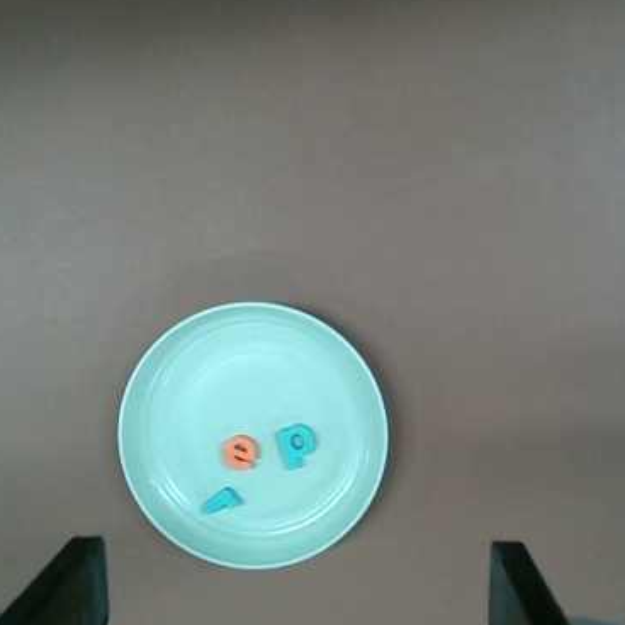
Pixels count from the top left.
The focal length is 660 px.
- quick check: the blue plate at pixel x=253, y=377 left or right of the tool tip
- Left.
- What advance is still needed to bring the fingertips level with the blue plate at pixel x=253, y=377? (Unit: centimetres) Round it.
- Approximately 34 centimetres.
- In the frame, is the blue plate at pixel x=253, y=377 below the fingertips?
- No.
